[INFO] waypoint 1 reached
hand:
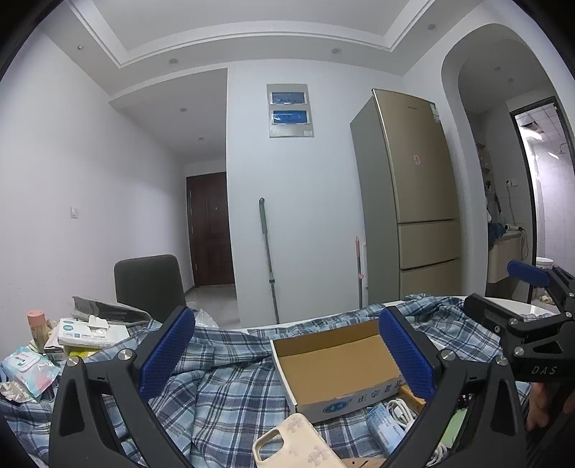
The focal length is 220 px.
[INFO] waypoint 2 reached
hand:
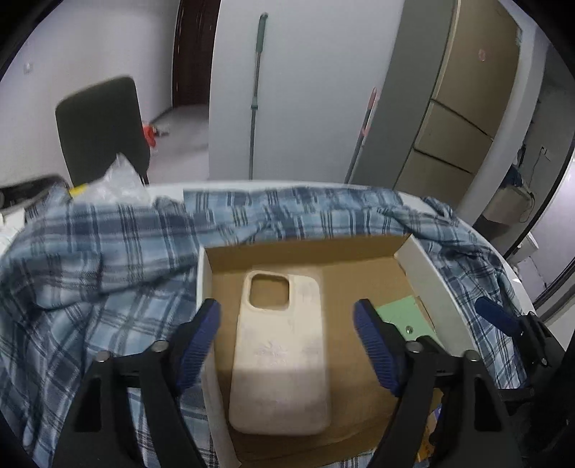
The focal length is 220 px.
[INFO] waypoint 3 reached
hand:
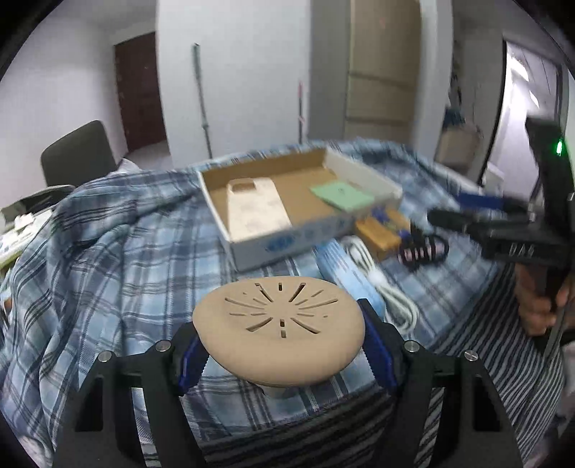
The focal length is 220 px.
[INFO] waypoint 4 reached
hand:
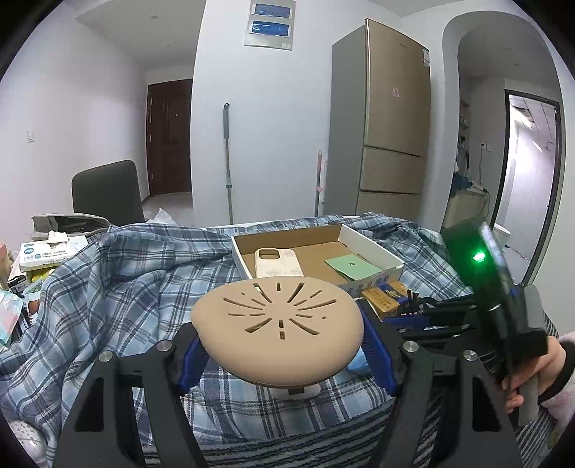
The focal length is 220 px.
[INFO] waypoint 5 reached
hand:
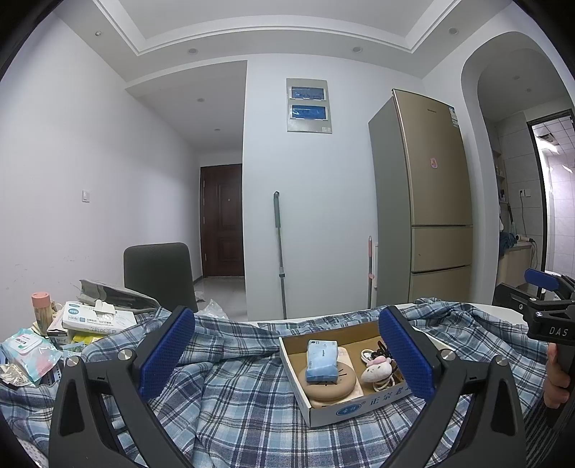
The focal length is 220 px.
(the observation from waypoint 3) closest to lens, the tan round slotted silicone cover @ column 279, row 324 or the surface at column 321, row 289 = tan round slotted silicone cover @ column 279, row 324
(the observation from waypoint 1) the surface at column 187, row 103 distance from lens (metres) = 1.89
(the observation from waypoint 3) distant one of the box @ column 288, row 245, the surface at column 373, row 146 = surface at column 373, row 146
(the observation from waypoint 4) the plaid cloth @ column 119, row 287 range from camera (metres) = 0.25
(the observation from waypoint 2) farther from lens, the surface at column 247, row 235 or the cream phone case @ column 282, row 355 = surface at column 247, row 235
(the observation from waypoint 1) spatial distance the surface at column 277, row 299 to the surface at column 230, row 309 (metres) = 1.62
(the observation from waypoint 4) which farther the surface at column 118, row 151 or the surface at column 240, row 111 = surface at column 118, row 151
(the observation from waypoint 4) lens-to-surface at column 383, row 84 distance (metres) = 0.89
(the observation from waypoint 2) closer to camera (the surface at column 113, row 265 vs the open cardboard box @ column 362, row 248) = surface at column 113, row 265
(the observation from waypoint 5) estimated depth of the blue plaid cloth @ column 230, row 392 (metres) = 0.26
